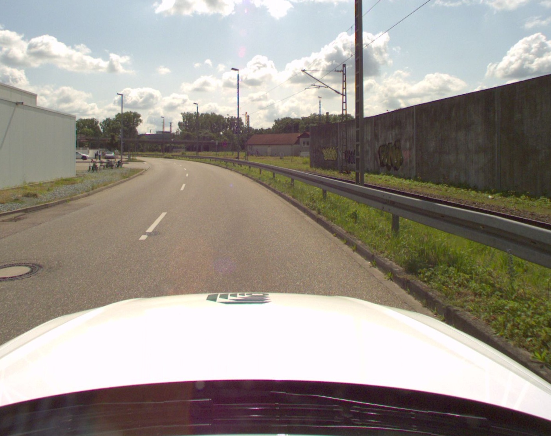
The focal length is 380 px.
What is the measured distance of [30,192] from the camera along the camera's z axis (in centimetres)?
1173

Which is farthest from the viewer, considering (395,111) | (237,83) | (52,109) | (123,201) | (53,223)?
(237,83)

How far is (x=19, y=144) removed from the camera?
13486 mm

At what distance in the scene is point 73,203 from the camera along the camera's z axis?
11.7 m

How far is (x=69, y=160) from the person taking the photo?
18653 mm

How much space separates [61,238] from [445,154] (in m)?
17.2

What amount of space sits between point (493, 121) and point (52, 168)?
18.9 meters

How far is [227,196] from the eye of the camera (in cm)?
1281

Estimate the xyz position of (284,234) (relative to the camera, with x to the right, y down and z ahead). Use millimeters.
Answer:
(109, 259, 6982)

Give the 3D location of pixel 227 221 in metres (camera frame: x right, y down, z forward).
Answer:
(-1.09, 0.06, 8.30)

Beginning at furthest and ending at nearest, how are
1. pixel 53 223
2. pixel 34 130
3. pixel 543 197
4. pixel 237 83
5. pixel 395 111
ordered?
pixel 237 83
pixel 395 111
pixel 34 130
pixel 543 197
pixel 53 223

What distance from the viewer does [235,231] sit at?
7280 millimetres

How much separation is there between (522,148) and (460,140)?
3414 millimetres

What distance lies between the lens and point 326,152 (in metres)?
35.1

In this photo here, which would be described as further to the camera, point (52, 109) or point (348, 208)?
point (52, 109)

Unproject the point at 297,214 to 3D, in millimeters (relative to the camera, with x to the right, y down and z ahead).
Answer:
(461, -119, 9260)

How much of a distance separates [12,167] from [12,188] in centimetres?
138

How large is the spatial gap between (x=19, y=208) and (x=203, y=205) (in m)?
4.97

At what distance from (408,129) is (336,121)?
449 inches

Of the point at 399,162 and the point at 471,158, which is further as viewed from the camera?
the point at 399,162

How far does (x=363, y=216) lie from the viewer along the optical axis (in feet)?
24.0

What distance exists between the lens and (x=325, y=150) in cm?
3508

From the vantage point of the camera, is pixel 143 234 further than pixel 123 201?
No
